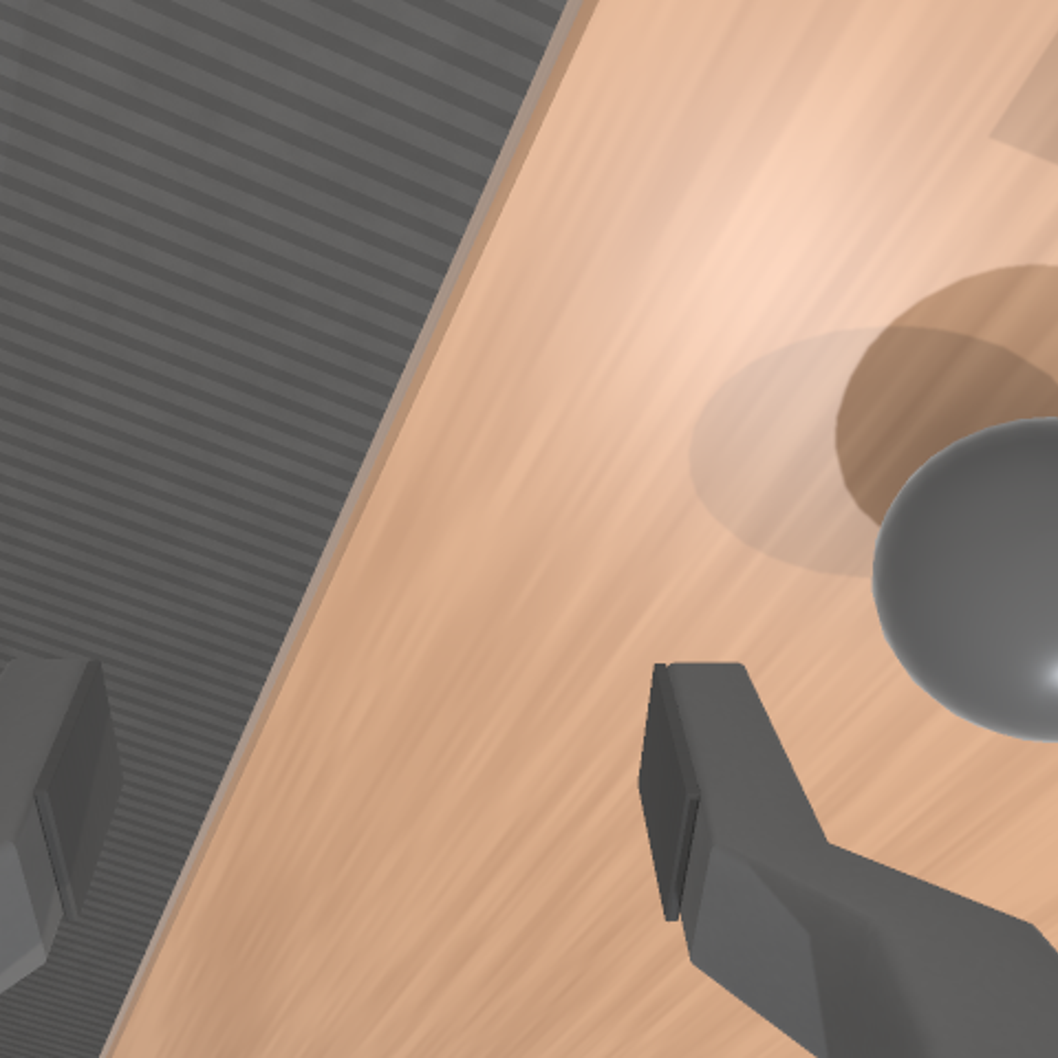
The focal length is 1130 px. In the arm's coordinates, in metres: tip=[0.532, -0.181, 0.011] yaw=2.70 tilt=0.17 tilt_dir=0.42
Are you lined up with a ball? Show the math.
Ball: pixel (1030, 578)
Where the gripper would land: (470, 276)
Gap right in the picture ≈ 0.092 m
Gap up in the picture ≈ -0.022 m
Picture right, in the arm's axes = (cos(yaw), sin(yaw)) = (cos(2.70), sin(2.70)) = (-0.904, 0.427)
Picture up, in the arm's axes = (-sin(yaw), cos(yaw)) = (-0.427, -0.904)
Move = gap right · picture right + gap up · picture up = 0.092 · (-0.904, 0.427) + (-0.022) · (-0.427, -0.904) = (-0.074, 0.059) m
New position = tip + move = (0.532, -0.181) + (-0.074, 0.059) = (0.458, -0.122) m
Distance to move = √((-0.074)² + 0.059²) = 0.095 m
Lined up (within 0.02 m)? 0.095 ≥ 0.02, so no
